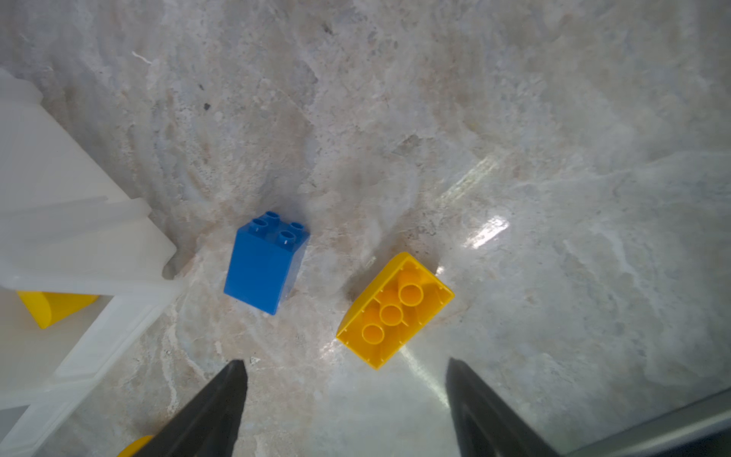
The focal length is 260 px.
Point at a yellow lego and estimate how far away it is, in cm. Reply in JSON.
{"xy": [404, 297], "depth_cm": 14.1}
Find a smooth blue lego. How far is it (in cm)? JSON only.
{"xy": [270, 243], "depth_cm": 13.2}
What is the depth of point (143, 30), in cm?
14.3
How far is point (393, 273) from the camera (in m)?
0.13
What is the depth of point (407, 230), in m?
0.15
